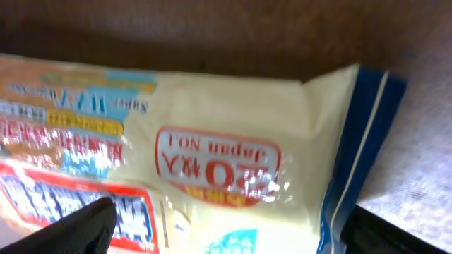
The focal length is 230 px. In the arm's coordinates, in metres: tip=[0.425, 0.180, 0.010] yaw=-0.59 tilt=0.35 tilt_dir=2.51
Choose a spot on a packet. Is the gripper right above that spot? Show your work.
Packet: pixel (228, 159)
Going straight down, the gripper lands at: (223, 210)
Error right in the picture ≈ 0.005 m
Error up in the picture ≈ 0.031 m
Picture right, in the arm's axes = (cos(yaw), sin(yaw)) = (cos(-0.59), sin(-0.59)) = (0.831, -0.556)
Picture up, in the arm's axes = (-sin(yaw), cos(yaw)) = (0.556, 0.831)
Move = error right * picture right + error up * picture up = 0.005 * (0.831, -0.556) + 0.031 * (0.556, 0.831) = (0.021, 0.023) m
Target = tip + move = (0.425, 0.180) + (0.021, 0.023) = (0.446, 0.203) m
Length of the move = sqrt(0.021^2 + 0.023^2) = 0.031 m
Lined up (within 0.02 m)? 0.031 >= 0.02, so no
